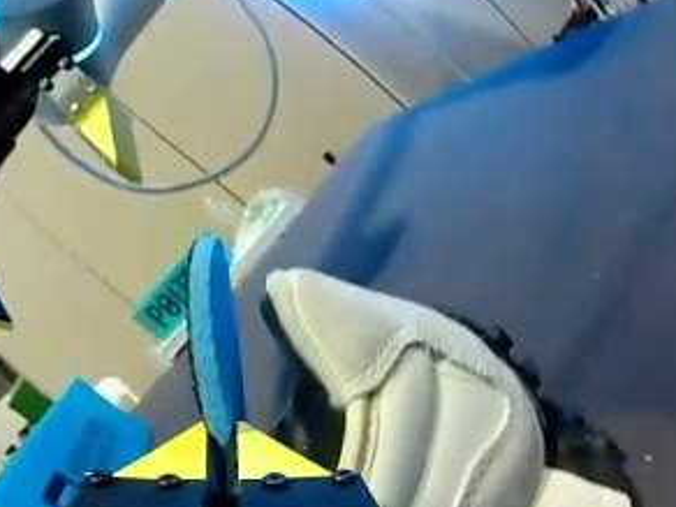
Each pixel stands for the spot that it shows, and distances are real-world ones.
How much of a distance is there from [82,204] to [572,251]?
200.6cm

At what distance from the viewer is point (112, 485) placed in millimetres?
77

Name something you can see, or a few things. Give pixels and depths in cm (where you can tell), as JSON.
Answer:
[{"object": "shoe", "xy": [424, 450], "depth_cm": 10.2}, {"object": "thin blue insole", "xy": [214, 329]}]

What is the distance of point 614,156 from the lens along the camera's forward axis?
24.5cm

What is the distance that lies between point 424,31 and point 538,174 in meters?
2.107

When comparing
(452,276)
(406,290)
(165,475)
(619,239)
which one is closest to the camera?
(165,475)

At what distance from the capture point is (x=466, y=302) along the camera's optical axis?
285 millimetres

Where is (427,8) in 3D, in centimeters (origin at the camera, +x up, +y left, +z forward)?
(115.4, -48.0, 212.5)

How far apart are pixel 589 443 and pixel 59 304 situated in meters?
2.209

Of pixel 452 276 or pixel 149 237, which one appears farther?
pixel 149 237

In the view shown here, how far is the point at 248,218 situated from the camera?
1.835 metres

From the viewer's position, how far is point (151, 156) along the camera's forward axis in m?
1.910

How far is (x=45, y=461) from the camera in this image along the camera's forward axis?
390 millimetres

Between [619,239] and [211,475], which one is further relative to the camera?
[619,239]

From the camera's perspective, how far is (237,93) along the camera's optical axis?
6.391 feet

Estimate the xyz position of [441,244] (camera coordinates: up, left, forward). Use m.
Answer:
(0.007, -0.078, 0.365)

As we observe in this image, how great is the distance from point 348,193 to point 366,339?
2.105 ft

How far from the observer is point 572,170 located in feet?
0.902
